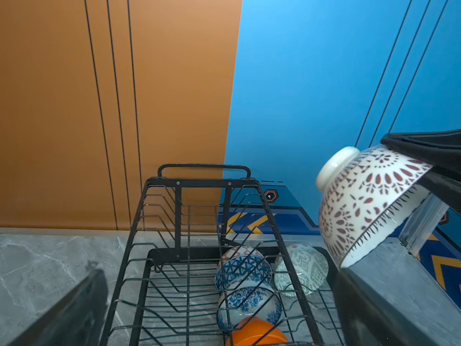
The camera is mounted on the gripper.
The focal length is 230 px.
is the blue floral bowl at x=246, y=268 left of your jaws? Answer: no
On screen, must the blue floral bowl at x=246, y=268 move down or up to reach the plain glossy orange bowl at x=255, y=329? Answer: down
The gripper should back off from the plain glossy orange bowl at x=255, y=329; which way should it move sideways? Answer: left
Would the gripper fingertips undershoot the plain glossy orange bowl at x=255, y=329 given a forward move of 95 mm? Answer: yes
moving the gripper 500 mm forward: do the fingertips end up short of the blue floral bowl at x=246, y=268? Answer: no
